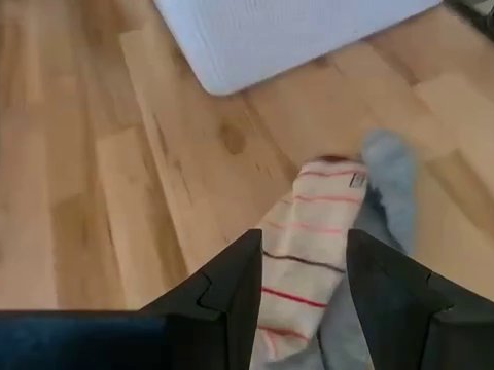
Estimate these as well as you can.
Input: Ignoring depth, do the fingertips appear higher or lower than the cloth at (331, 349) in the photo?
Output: higher
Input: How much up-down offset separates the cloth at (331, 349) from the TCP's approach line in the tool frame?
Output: 95 mm down
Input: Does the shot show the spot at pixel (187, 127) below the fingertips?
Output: no
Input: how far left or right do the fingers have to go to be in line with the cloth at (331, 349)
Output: 20 mm to the right
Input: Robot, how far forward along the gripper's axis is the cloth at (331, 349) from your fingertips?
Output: 48 mm
